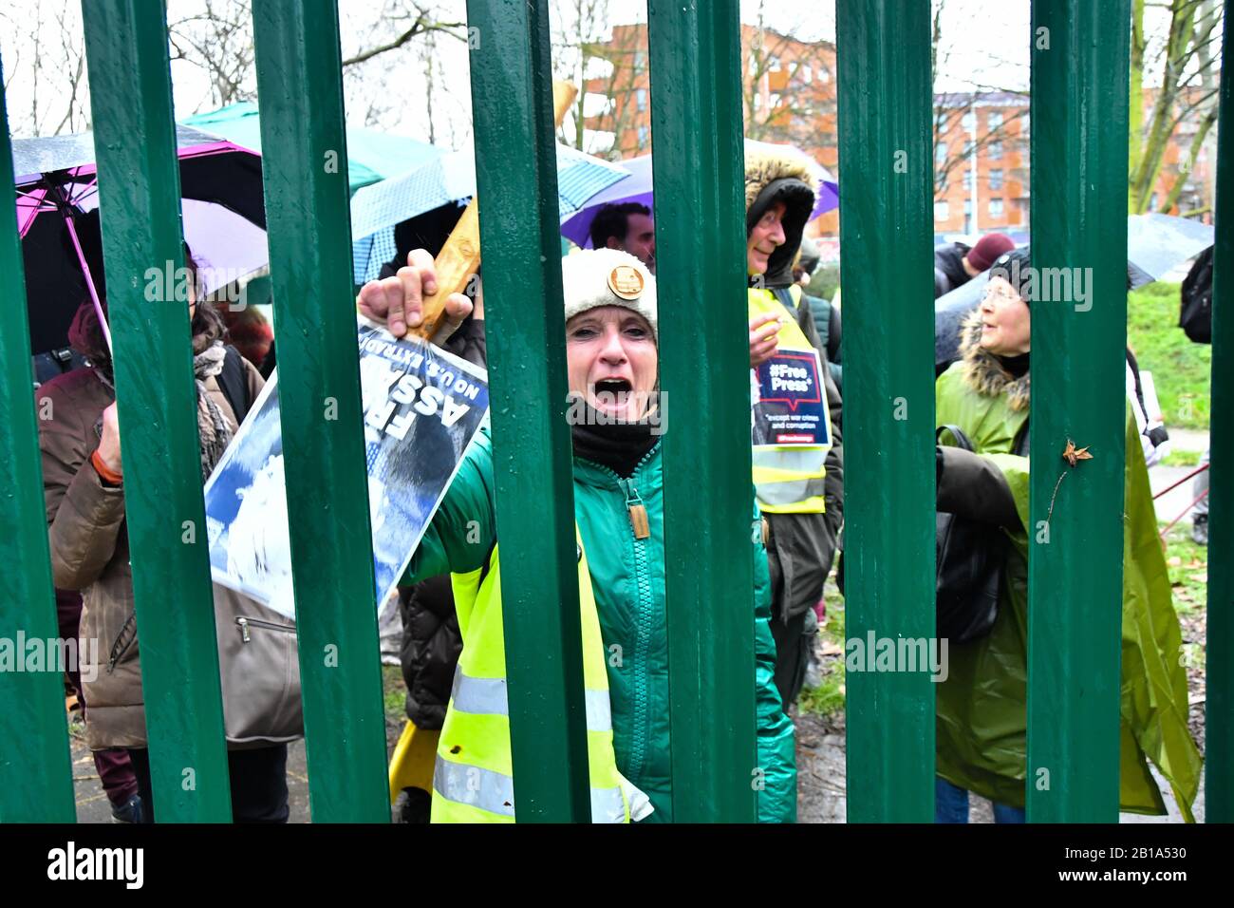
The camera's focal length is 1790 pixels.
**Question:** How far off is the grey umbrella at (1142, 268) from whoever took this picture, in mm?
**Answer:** 4361 millimetres.

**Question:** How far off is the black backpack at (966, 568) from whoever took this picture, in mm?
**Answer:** 3700 millimetres.

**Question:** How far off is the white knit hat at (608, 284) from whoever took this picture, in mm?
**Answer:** 3185 millimetres.

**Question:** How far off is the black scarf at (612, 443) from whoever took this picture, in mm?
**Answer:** 3084 millimetres.

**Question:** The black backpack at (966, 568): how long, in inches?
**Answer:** 17.3 inches.

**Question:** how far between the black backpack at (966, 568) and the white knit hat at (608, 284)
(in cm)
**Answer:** 104.7 centimetres.

